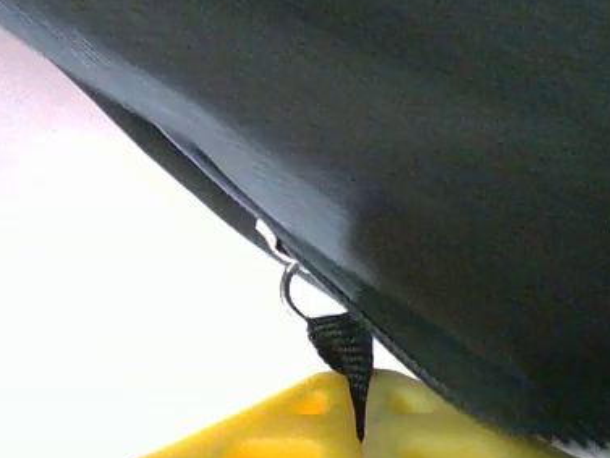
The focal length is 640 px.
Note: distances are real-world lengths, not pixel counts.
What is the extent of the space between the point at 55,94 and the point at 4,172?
0.132 ft

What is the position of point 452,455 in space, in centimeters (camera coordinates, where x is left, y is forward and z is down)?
(-1.7, 7.3, 2.6)

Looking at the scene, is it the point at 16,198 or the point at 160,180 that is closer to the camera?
the point at 160,180

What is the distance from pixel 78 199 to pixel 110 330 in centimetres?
4.6

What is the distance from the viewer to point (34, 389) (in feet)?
0.819

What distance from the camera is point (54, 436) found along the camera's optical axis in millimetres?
250

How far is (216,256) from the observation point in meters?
0.193

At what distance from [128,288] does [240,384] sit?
49 mm

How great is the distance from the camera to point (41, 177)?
0.222 metres

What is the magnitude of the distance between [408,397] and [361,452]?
15 mm

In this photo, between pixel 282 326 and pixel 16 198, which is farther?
pixel 16 198

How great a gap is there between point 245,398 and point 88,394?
0.068m

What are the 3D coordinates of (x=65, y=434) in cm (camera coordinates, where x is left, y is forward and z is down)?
(8.8, 24.7, 7.5)

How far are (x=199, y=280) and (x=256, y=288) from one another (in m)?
0.021

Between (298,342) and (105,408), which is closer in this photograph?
(298,342)

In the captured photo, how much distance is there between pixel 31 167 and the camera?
0.735 feet

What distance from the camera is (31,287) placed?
0.780 feet

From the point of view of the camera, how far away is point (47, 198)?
0.223m

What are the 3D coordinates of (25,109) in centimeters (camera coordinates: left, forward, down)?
(9.5, 21.9, -4.1)

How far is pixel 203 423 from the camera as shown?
0.211 meters

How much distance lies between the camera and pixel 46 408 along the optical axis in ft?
0.816
